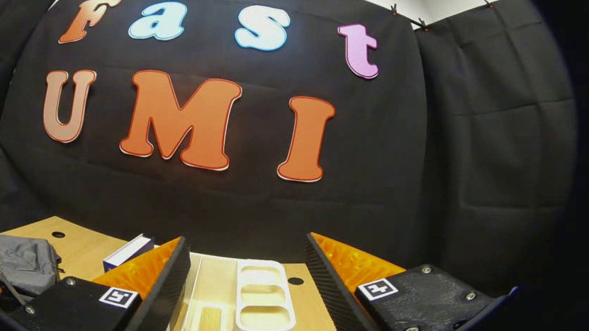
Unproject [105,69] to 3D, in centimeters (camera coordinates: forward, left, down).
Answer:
(49.1, 60.7, -35.3)

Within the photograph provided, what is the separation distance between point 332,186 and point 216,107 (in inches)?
18.19

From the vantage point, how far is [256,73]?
0.626m

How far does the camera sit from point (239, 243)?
28.16 inches

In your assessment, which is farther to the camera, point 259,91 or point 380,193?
point 380,193

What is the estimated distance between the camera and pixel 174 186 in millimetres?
624

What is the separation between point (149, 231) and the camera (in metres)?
0.637

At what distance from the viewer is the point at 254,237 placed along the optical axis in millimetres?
722

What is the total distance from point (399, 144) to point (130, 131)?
929mm

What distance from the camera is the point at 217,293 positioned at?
44.2cm

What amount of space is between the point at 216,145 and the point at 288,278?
1.745 feet

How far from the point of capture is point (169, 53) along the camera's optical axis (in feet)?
1.799

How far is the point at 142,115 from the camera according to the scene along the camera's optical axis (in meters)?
0.555

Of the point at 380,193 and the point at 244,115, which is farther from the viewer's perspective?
the point at 380,193

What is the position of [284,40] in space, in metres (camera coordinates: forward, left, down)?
(0.632, 0.010, -0.448)

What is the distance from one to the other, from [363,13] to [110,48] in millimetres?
979

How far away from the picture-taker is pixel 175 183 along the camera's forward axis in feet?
2.044

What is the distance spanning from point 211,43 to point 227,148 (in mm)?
382

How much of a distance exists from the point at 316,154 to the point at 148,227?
626 mm

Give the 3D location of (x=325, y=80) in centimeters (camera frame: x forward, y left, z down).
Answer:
(68.4, -11.2, -30.2)
